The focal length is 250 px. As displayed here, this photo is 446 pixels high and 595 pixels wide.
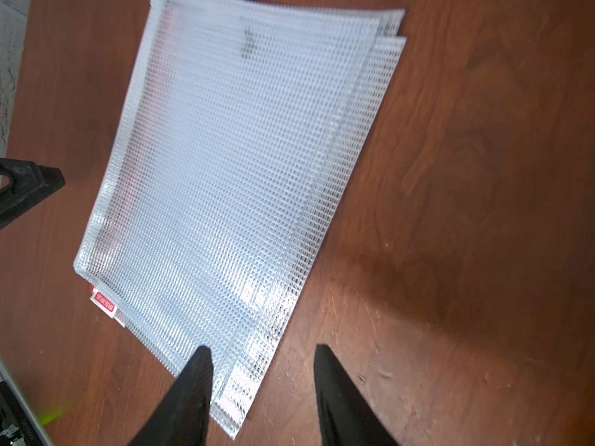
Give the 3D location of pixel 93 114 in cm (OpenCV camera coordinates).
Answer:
(-21.6, -10.7, 24.0)

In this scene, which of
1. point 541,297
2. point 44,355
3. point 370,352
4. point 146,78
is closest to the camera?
point 541,297

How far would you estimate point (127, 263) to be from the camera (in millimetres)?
211

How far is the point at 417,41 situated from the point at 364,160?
0.062 metres

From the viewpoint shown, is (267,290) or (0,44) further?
(0,44)

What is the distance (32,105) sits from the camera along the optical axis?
0.976ft

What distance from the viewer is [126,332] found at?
8.41 inches

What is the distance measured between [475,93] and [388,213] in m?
0.065

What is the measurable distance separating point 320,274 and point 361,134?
0.260 feet

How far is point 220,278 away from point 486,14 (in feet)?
0.654

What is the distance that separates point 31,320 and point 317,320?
1.262 ft

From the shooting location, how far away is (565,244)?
0.119 meters

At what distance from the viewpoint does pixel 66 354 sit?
253 millimetres

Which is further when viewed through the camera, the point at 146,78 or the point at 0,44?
the point at 0,44

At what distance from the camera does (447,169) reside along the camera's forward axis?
133 millimetres

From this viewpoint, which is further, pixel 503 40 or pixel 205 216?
pixel 205 216

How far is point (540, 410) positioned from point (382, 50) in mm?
173

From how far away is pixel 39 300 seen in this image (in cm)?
27.7

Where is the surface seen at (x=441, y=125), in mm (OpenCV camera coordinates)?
(71, -46, 134)

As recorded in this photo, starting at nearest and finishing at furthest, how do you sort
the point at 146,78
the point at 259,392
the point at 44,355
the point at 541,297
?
the point at 541,297, the point at 259,392, the point at 146,78, the point at 44,355

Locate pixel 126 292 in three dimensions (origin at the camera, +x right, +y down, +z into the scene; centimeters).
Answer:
(-15.6, 5.9, 21.1)

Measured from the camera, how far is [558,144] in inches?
4.73

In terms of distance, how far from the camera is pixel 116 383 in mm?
218
